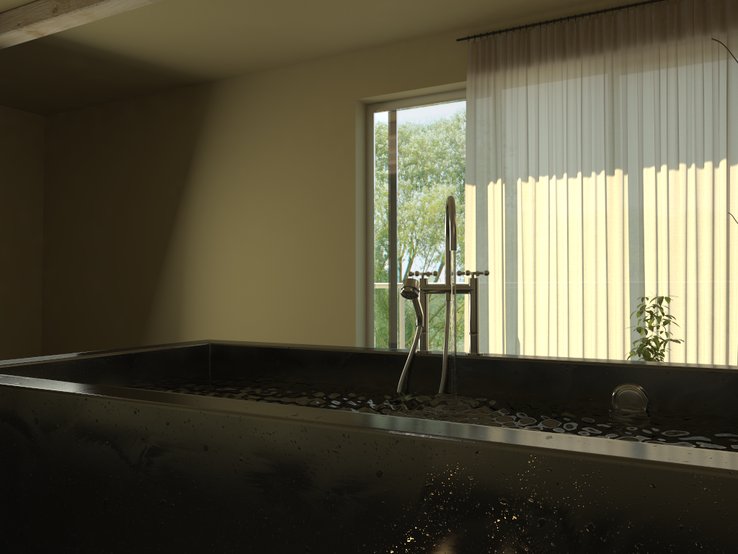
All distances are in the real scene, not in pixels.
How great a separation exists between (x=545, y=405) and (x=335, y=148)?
335cm

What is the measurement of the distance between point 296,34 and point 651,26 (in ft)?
7.28

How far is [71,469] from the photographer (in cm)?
120

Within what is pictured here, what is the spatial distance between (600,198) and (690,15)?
3.62 feet

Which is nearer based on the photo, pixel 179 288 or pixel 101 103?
pixel 179 288

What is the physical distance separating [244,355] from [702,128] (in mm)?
2810

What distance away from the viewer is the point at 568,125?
386 cm

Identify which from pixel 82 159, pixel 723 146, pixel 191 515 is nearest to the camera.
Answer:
pixel 191 515

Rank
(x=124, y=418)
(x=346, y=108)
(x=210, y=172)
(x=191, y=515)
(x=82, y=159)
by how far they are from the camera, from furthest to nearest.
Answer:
(x=82, y=159)
(x=210, y=172)
(x=346, y=108)
(x=124, y=418)
(x=191, y=515)

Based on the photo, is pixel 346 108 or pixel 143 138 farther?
pixel 143 138

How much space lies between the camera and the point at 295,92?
4.90m

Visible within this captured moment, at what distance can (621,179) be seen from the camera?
12.2 feet

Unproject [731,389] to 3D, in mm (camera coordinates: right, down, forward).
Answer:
(870, 292, 1531)

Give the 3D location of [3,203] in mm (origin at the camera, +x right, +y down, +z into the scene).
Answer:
(-3420, -601, 5988)

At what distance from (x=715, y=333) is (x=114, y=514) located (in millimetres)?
3279

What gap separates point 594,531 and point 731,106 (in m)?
3.40

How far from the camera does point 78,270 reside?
6053 millimetres

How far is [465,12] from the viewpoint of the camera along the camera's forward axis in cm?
398

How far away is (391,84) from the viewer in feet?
14.8

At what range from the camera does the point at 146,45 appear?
451 cm

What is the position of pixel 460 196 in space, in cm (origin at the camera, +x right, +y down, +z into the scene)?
(63, -49, 441)

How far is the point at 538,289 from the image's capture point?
392 centimetres

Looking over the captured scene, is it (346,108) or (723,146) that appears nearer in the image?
(723,146)
